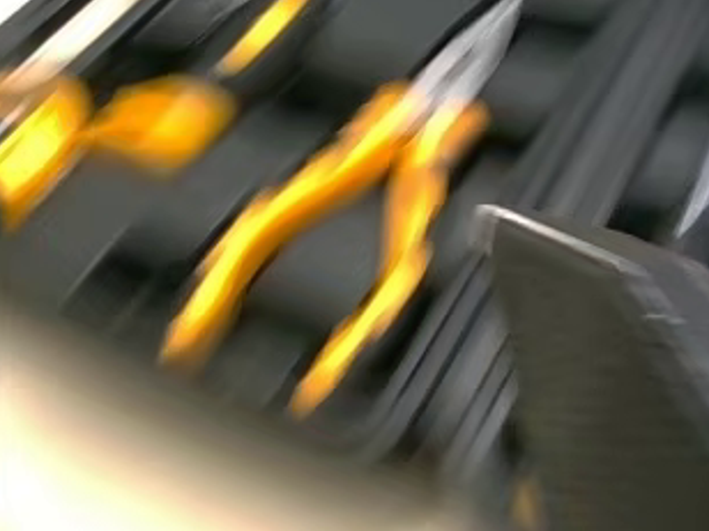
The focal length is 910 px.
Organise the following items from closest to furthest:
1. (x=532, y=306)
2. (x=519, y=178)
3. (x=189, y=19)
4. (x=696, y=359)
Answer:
(x=696, y=359)
(x=532, y=306)
(x=519, y=178)
(x=189, y=19)

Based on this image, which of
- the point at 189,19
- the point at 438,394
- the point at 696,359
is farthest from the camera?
the point at 189,19

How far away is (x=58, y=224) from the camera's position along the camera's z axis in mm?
258

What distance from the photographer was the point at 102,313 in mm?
237

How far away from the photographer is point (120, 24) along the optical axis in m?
0.314

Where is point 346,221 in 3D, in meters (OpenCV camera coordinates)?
(-0.003, -0.012, 0.257)

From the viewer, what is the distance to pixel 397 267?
0.238 meters

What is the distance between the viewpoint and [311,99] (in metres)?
0.288

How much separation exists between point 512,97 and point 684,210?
6.1 centimetres

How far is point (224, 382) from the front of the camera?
0.220m

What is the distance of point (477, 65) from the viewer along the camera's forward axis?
28.8cm

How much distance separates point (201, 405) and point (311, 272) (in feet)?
0.157

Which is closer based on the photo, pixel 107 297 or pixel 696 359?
pixel 696 359

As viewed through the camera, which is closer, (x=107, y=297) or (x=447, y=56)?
(x=107, y=297)

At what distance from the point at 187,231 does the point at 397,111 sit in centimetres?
7.3

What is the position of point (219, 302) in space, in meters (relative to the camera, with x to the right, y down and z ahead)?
(-0.035, 0.010, 0.235)

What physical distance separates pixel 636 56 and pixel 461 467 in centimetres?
14.6

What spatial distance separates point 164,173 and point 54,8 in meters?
0.107

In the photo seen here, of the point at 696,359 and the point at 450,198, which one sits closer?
the point at 696,359

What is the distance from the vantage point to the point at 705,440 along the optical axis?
2.66 inches

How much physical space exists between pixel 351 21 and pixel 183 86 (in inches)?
2.31

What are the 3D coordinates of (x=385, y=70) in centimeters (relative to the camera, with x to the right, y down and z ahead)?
(0.9, -6.0, 28.5)

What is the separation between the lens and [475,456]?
0.194m
